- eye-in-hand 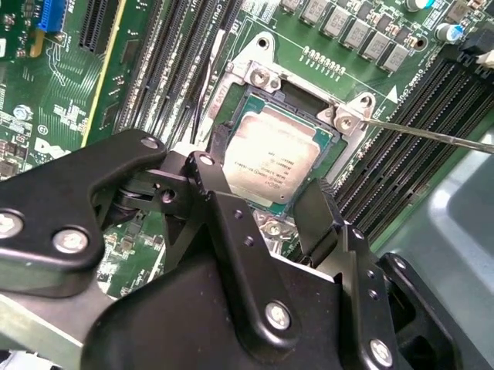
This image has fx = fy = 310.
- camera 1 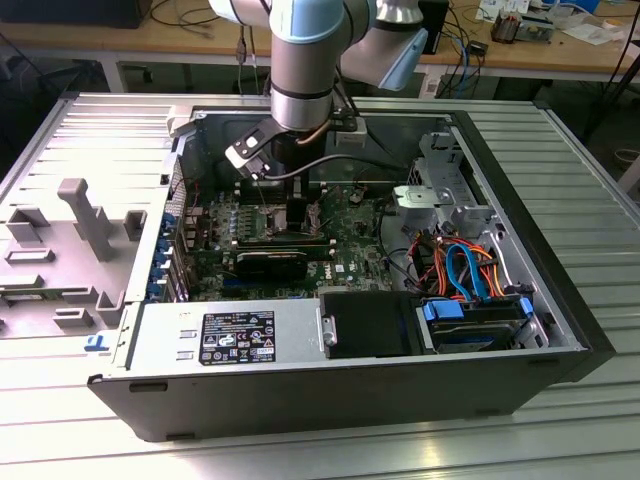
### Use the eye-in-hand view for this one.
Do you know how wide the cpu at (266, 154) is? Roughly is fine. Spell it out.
Four centimetres

